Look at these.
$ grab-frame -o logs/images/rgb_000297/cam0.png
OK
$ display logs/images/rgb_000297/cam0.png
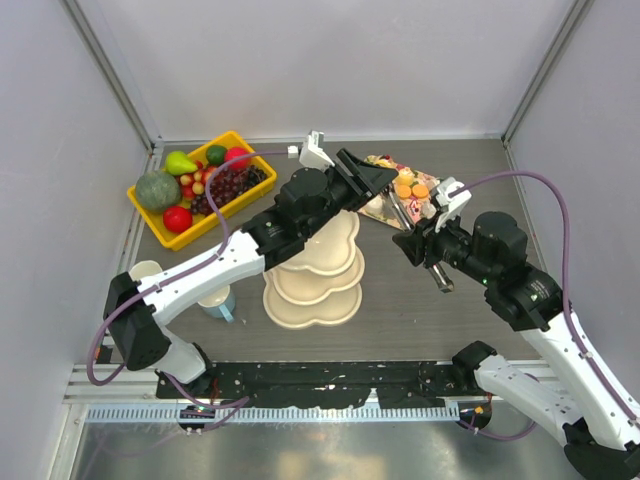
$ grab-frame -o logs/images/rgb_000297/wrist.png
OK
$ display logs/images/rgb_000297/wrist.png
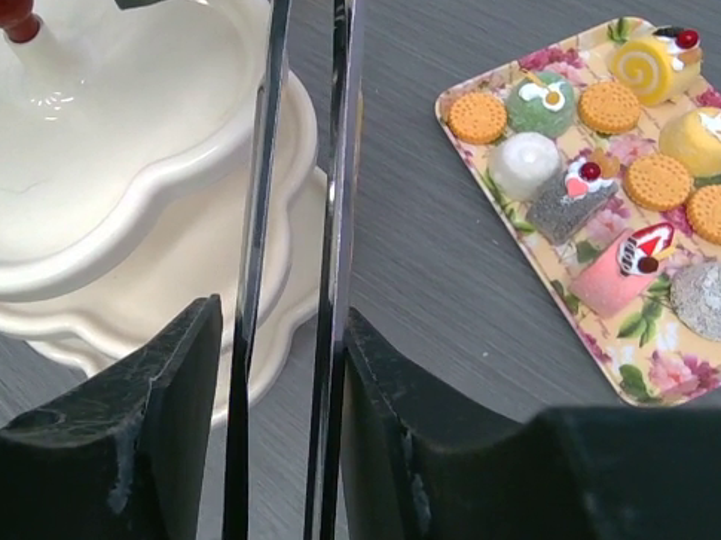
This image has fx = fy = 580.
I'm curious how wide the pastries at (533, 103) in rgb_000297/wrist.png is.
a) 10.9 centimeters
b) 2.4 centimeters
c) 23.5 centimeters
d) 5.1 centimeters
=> d)
